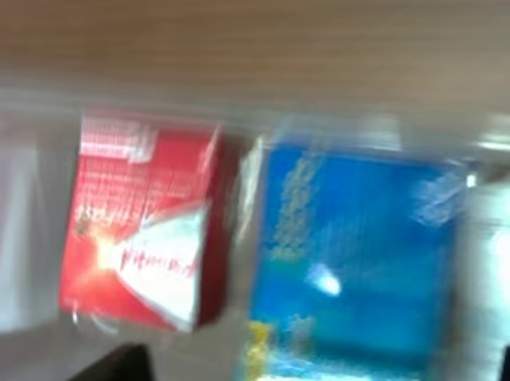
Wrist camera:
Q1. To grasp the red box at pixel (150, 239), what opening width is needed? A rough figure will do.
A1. Around 8 cm, I'd say.

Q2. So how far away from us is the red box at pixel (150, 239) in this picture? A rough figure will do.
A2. Roughly 24 cm.

